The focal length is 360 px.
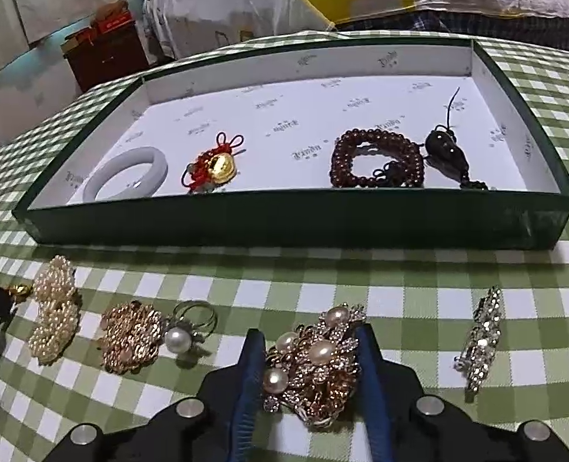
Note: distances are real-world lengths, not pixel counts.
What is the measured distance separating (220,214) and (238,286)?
1.30 inches

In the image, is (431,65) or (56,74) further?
(56,74)

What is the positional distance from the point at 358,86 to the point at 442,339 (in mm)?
222

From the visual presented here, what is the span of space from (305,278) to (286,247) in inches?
0.86

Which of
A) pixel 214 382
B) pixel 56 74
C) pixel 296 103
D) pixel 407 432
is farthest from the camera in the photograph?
pixel 56 74

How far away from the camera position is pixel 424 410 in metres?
0.070

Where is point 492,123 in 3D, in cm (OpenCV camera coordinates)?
(13.9, -7.5, 20.7)

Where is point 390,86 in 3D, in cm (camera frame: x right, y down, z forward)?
(8.4, -11.8, 26.7)

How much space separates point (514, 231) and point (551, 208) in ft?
0.066

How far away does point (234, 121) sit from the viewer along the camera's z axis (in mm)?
272

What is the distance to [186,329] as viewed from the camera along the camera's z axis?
0.132 metres

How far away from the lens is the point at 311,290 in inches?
5.87

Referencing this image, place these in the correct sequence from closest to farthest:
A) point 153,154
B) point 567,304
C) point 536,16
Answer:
point 567,304 → point 153,154 → point 536,16

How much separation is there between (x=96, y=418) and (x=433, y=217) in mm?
165

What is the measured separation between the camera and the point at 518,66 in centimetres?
26.4

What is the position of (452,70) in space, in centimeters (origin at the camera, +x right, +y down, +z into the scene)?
(14.1, -14.1, 26.4)

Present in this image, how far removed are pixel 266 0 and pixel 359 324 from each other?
1.949 ft

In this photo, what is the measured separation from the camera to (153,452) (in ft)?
0.198

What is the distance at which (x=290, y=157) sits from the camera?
0.719 ft

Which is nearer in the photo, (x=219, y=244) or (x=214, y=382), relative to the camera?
(x=214, y=382)

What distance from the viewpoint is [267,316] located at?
14.4 centimetres

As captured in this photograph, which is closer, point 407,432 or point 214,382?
point 407,432

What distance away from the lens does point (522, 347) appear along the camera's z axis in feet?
0.354
